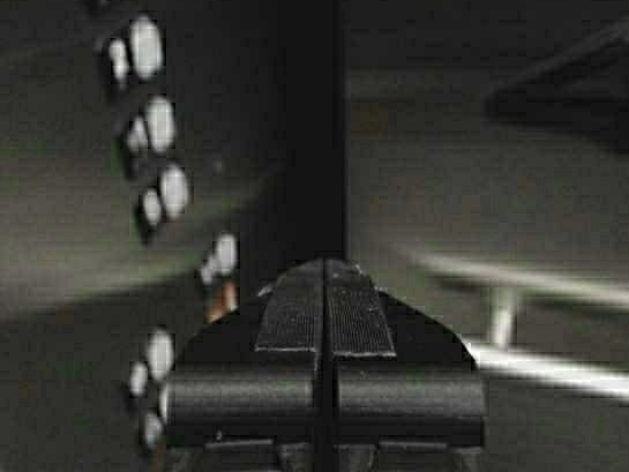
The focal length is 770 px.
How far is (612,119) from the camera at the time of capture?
0.48m

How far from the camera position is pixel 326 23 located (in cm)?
49.8

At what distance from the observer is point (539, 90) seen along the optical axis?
1.596 ft

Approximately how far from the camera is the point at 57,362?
0.33m

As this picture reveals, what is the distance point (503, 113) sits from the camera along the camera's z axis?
504mm

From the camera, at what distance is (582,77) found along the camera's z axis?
0.47 m

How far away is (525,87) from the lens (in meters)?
0.49
